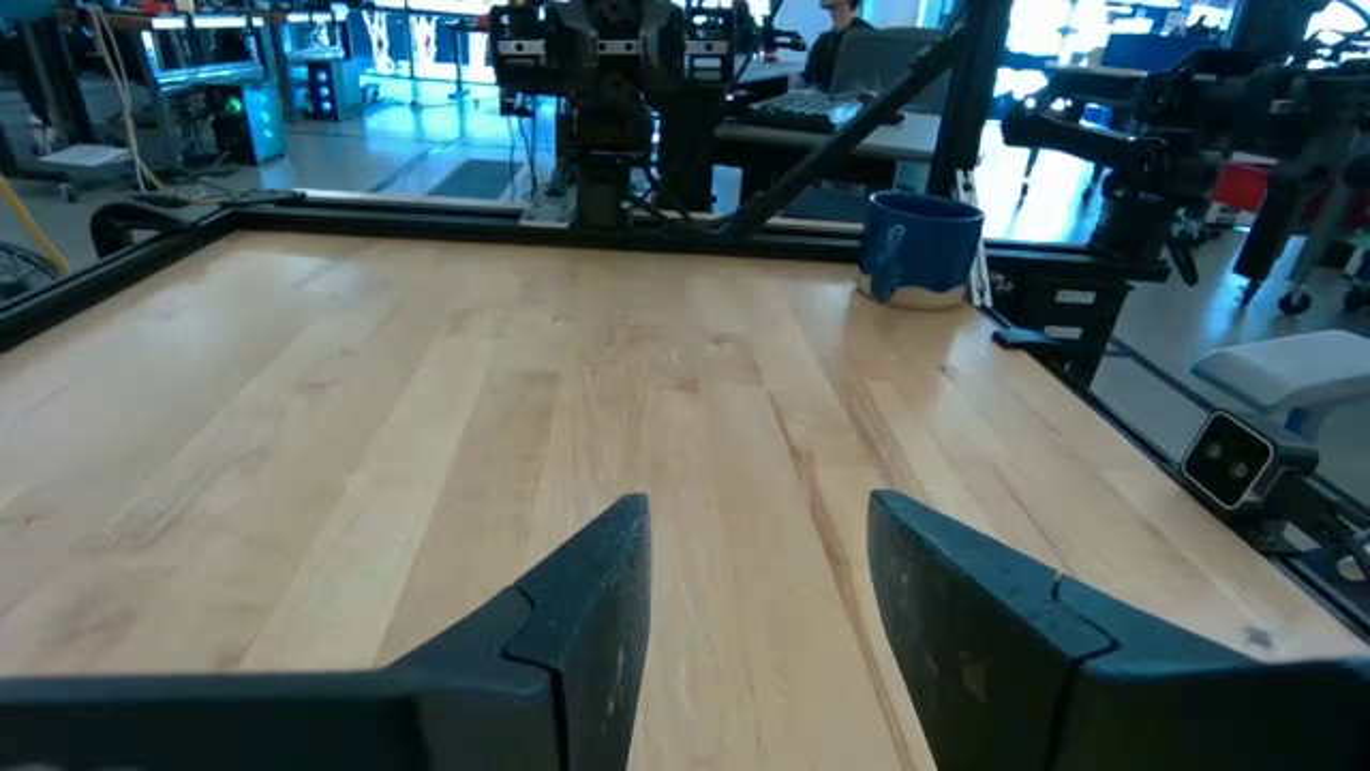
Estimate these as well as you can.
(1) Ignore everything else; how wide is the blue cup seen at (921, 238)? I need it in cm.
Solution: Approximately 9.5 centimeters.
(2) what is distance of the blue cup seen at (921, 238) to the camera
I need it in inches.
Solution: It's 23.5 inches away.
